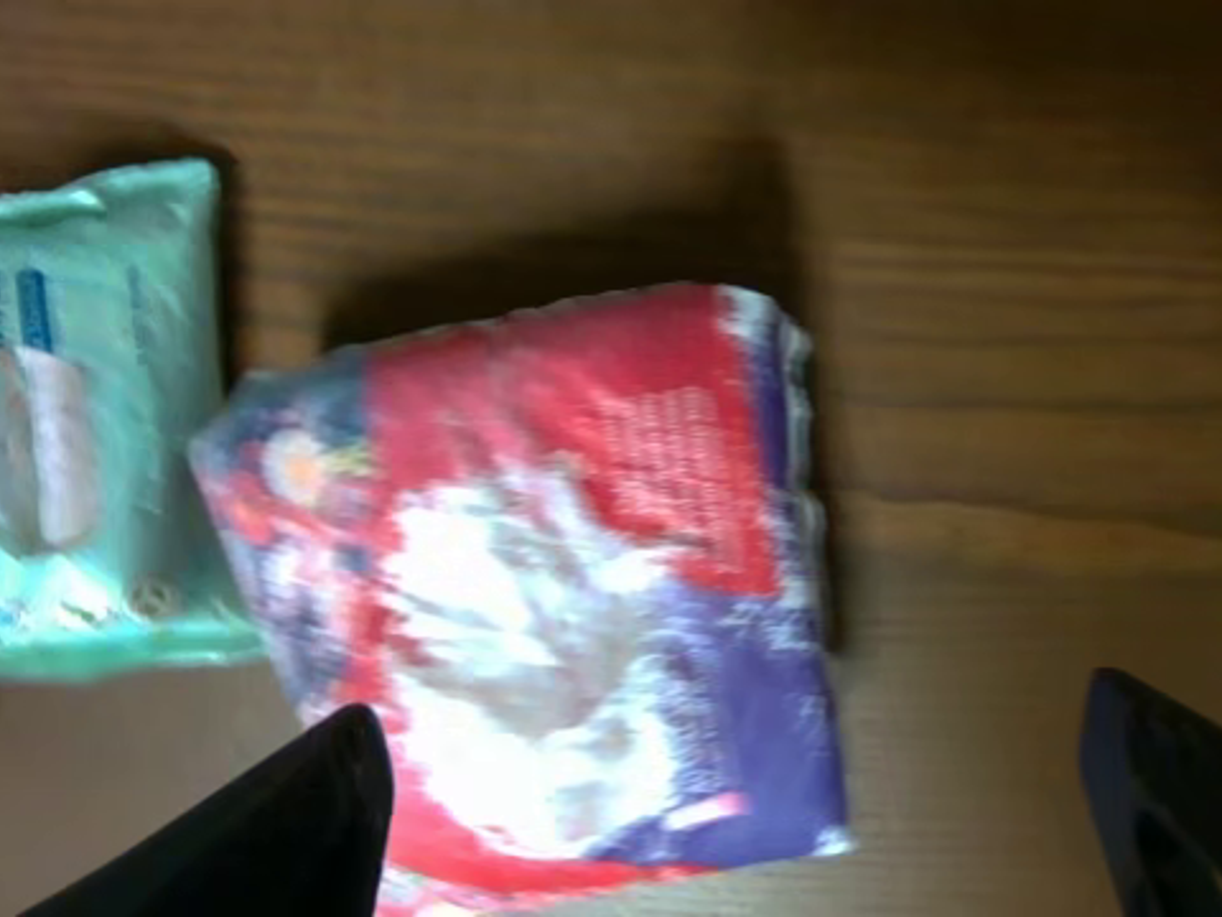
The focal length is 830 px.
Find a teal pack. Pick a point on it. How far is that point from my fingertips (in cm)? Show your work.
Where the fingertips would meet: pixel (708, 759), depth: about 9.5 cm
Teal pack: pixel (59, 281), depth: about 17.3 cm
Ahead = object depth - fingertip depth = 17.3 - 9.5 = 7.8 cm
Right of the fingertips: about -13.7 cm
Down from the fingertips: about -7.2 cm
Total distance = sqrt(ahead^2 + right^2 + down^2) = sqrt(7.8^2 + (-13.7)^2 + (-7.2)^2) = 17.3 cm
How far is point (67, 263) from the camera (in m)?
0.174
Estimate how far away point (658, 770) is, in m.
0.174
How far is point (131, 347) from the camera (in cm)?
18.0
